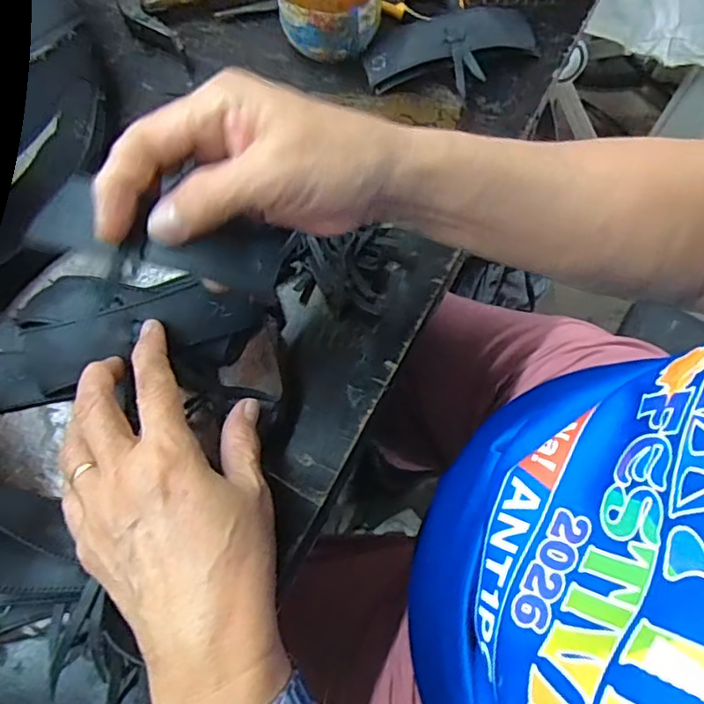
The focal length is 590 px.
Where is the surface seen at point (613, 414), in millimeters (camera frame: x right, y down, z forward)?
(112, 27, 250)

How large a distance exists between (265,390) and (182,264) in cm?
10.0

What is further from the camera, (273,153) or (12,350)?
(12,350)

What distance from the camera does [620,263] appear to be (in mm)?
308

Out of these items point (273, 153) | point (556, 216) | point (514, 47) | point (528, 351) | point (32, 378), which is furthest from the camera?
point (528, 351)

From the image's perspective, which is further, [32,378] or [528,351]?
[528,351]

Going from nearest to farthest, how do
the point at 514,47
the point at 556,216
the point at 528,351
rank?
the point at 556,216 < the point at 514,47 < the point at 528,351

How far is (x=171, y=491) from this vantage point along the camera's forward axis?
0.815 feet

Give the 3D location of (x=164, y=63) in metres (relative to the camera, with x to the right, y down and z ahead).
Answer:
(-0.143, -0.219, 0.445)

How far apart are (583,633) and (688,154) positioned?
0.242 meters

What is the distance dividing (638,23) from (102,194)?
35.57 inches

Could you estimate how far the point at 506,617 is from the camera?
231mm

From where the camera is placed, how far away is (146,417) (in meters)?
0.269

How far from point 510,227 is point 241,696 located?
9.43 inches

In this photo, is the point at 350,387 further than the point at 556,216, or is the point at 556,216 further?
the point at 350,387

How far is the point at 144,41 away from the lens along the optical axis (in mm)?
450

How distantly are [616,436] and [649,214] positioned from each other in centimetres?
12.4

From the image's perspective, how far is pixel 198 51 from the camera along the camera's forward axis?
0.449 metres

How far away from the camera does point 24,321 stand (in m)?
0.331

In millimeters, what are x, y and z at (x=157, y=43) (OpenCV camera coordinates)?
(-149, -236, 449)

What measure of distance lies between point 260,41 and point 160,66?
0.079 meters

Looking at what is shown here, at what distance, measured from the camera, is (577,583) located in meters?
0.218

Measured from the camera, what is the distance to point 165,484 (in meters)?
0.249
